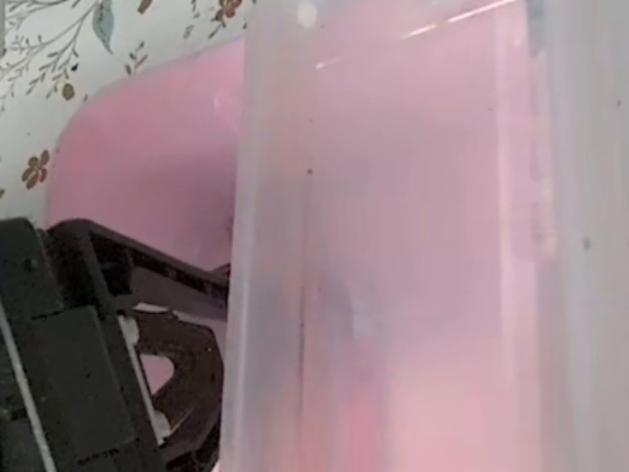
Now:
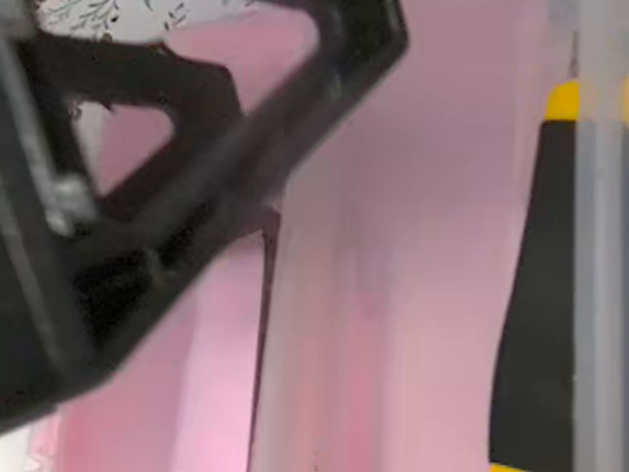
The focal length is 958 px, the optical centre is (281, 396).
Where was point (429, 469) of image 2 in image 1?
out of view
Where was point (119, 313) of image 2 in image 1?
moved
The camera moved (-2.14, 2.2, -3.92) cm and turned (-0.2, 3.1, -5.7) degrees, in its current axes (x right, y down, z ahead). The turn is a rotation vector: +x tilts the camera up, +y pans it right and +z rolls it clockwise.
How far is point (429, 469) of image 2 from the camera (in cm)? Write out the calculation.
Match in image 1: out of view, so can't triangulate
Depth ≈ 31.6 cm
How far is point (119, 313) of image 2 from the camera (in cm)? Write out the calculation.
Match in image 1: it moved, so can't triangulate
Depth ≈ 11.8 cm
